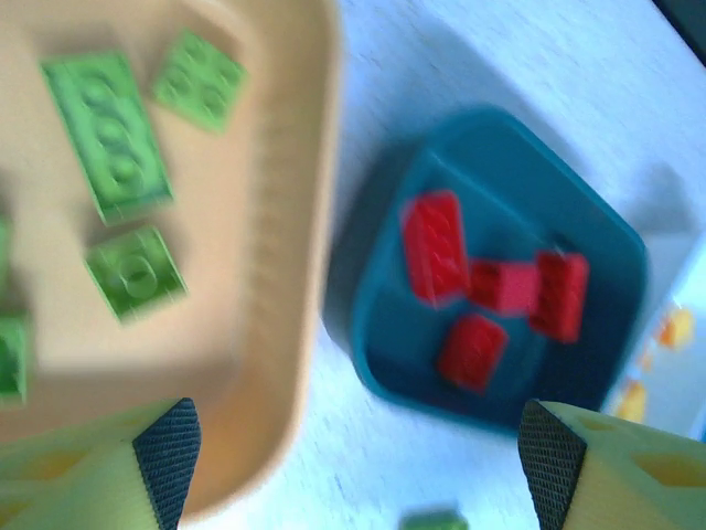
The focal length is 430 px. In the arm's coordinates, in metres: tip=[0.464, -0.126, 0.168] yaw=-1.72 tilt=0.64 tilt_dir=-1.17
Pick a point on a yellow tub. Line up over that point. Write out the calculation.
Yellow tub: pixel (299, 277)
Spot straight below the gripper: (203, 291)
Gap right in the image ≈ 0.030 m
Gap up in the image ≈ 0.014 m
Image right, in the arm's axes = (cos(yaw), sin(yaw)) = (cos(-1.72), sin(-1.72)) = (-0.149, -0.989)
Image up, in the arm's axes = (-sin(yaw), cos(yaw)) = (0.989, -0.149)
Move = gap right · image right + gap up · image up = 0.030 · (-0.149, -0.989) + 0.014 · (0.989, -0.149) = (0.009, -0.032) m
Target = tip + move = (0.464, -0.126) + (0.009, -0.032) = (0.473, -0.158) m
Distance to move = √(0.009² + (-0.032)²) = 0.033 m
Lined up before moving (within 0.02 m)? 0.033 ≥ 0.02, so no
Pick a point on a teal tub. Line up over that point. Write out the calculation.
Teal tub: pixel (496, 155)
Spot straight below the gripper: (203, 291)
Gap right in the image ≈ 0.171 m
Gap up in the image ≈ 0.073 m
Image right, in the arm's axes = (cos(yaw), sin(yaw)) = (cos(-1.72), sin(-1.72)) = (-0.149, -0.989)
Image up, in the arm's axes = (-sin(yaw), cos(yaw)) = (0.989, -0.149)
Move = gap right · image right + gap up · image up = 0.171 · (-0.149, -0.989) + 0.073 · (0.989, -0.149) = (0.047, -0.180) m
Target = tip + move = (0.464, -0.126) + (0.047, -0.180) = (0.511, -0.306) m
Distance to move = √(0.047² + (-0.180)²) = 0.186 m
Lined up before moving (within 0.02 m)? 0.186 ≥ 0.02, so no
